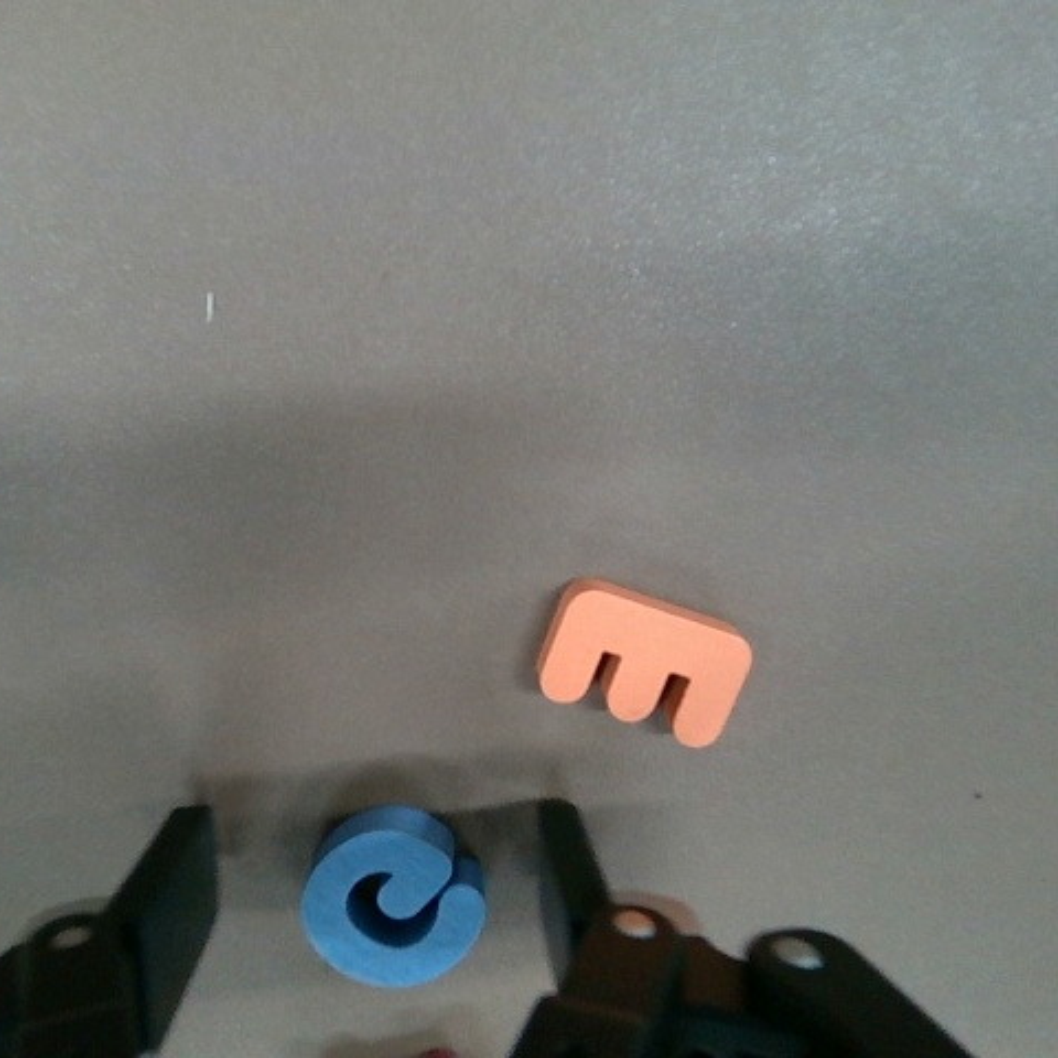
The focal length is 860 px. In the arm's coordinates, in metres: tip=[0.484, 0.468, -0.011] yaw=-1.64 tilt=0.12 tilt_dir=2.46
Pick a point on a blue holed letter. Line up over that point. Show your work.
Blue holed letter: at (393, 904)
Spot straight below the gripper: (374, 843)
Gap right in the picture ~ 0.006 m
Gap up in the picture ~ -0.002 m
Picture right, in the arm's axes = (cos(yaw), sin(yaw)) = (cos(-1.64), sin(-1.64)) = (-0.069, -0.998)
Picture up, in the arm's axes = (-sin(yaw), cos(yaw)) = (0.998, -0.069)
Move = gap right * picture right + gap up * picture up = 0.006 * (-0.069, -0.998) + (-0.002) * (0.998, -0.069) = (-0.002, -0.006) m
Target = tip + move = (0.484, 0.468) + (-0.002, -0.006) = (0.482, 0.462) m
Distance to move = sqrt((-0.002)**2 + (-0.006)**2) = 0.006 m
Lined up to begin with (within 0.02 m)? 0.006 < 0.02, so yes
